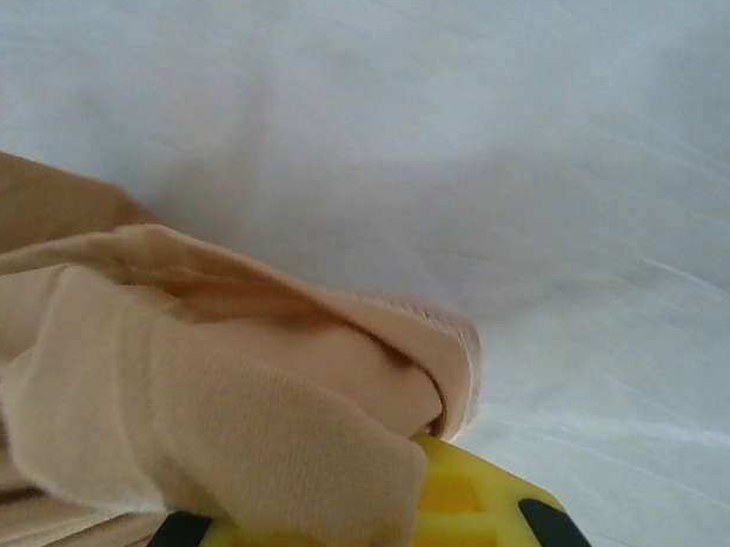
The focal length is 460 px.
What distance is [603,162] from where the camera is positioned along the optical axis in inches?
4.44

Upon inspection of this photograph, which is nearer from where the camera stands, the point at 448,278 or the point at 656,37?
the point at 656,37

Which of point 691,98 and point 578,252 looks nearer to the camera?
point 691,98

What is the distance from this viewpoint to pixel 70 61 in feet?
0.767

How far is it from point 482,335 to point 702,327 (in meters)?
0.057

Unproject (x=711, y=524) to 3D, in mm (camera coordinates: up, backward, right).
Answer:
(-67, -124, 93)

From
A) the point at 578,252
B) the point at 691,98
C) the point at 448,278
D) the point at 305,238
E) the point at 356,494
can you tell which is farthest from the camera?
the point at 305,238

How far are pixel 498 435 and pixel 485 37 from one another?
4.79 inches

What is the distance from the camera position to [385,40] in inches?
5.31

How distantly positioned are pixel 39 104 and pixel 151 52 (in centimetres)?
12.3

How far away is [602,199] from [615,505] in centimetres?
9.3

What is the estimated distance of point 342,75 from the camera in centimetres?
14.7

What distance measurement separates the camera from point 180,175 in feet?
0.690

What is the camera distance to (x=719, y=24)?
0.308 feet

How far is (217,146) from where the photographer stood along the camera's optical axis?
0.623 feet

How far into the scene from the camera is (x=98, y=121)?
0.236m

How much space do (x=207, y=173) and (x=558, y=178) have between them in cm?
14.3

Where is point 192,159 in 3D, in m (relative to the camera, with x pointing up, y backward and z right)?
(0.050, -0.202, -0.076)

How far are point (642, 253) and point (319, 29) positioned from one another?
0.376ft

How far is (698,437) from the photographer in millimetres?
120

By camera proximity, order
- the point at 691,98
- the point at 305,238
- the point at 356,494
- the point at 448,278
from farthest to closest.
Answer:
the point at 305,238 → the point at 448,278 → the point at 691,98 → the point at 356,494

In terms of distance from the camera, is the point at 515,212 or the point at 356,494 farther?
the point at 515,212

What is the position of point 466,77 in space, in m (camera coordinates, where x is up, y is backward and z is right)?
(0.053, -0.125, 0.027)
